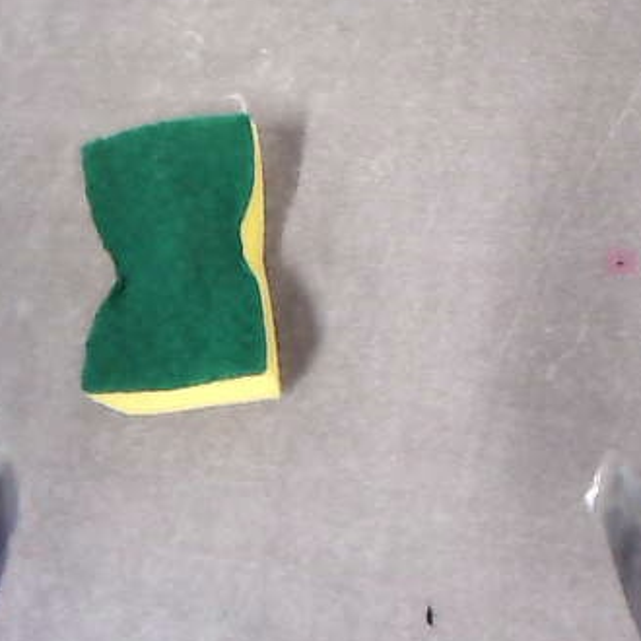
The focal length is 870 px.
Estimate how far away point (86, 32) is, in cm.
38.5
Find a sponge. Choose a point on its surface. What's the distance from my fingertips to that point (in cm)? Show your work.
Where the fingertips would meet: pixel (311, 477), depth ≈ 13.4 cm
Sponge: pixel (183, 335), depth ≈ 29.2 cm
Forward = object depth − fingertip depth = 29.2 − 13.4 = 15.8 cm
Right of the fingertips ≈ -4.3 cm
Down from the fingertips ≈ -1.7 cm
Distance = √(forward² + right² + down²) = √(15.8² + (-4.3)² + (-1.7)²) = 16.5 cm
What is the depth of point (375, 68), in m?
0.343
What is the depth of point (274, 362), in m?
0.299
